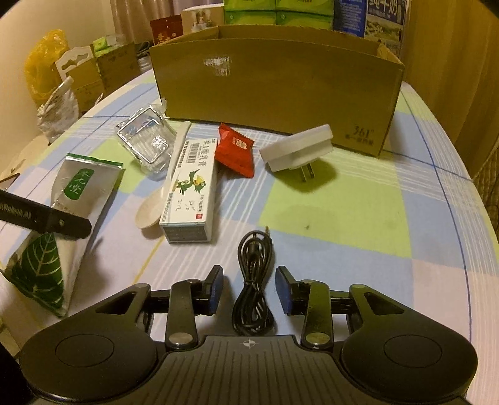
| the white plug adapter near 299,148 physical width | 30 millimeters |
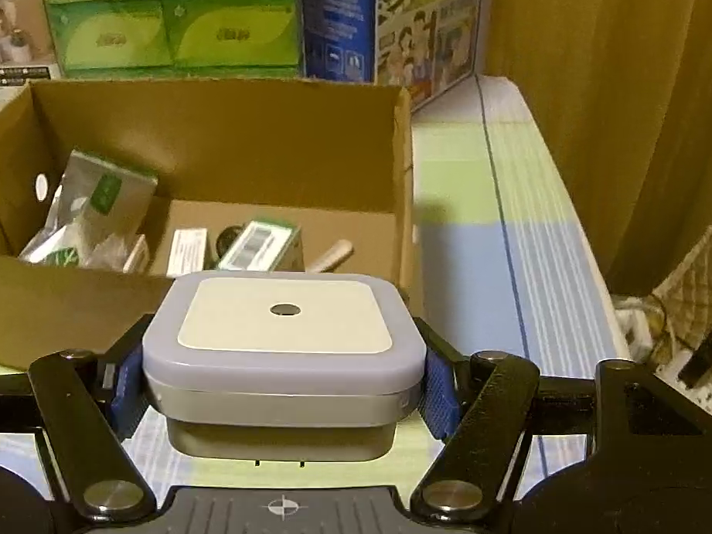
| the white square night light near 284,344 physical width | 51 millimeters |
